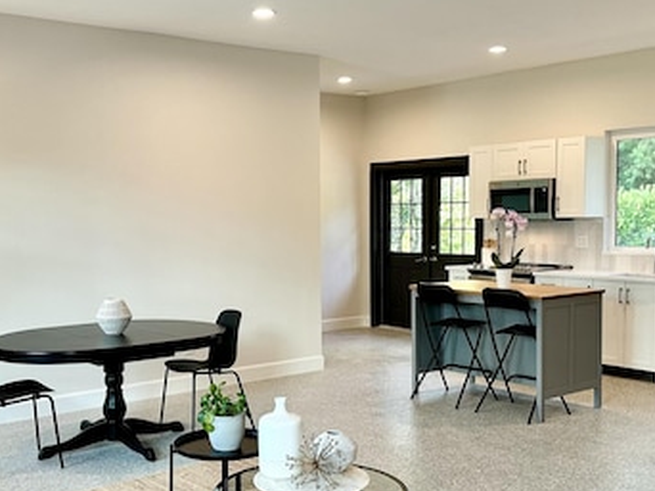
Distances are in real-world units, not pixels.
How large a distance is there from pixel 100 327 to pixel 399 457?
1964 millimetres

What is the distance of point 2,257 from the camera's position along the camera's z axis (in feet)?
18.0

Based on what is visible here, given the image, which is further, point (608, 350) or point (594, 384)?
point (608, 350)

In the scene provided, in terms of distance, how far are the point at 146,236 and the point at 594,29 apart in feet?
12.3

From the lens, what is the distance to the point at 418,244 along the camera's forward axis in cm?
955

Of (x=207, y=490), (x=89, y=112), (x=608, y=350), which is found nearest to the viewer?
(x=207, y=490)

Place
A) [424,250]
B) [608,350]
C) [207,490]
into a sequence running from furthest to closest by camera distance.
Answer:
[424,250], [608,350], [207,490]

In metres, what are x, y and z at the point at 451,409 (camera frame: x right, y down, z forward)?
(0.88, 1.17, 5.80)

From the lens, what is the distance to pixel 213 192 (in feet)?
21.7

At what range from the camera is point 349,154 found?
31.9 ft

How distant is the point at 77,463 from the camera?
459 cm

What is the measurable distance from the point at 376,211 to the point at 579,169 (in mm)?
3019

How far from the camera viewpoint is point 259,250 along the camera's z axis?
693cm

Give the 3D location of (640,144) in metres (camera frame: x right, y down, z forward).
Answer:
(2.76, -0.88, 7.35)

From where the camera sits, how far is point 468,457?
467cm

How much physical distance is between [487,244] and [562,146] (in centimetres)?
112

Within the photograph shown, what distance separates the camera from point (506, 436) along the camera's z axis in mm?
5115

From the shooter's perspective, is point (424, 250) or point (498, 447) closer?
point (498, 447)

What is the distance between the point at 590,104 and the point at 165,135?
152 inches

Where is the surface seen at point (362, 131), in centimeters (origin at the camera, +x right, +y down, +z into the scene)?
(41, -136, 980)

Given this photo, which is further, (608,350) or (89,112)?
(608,350)

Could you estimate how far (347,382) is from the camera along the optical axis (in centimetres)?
676

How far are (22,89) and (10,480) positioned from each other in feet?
8.84
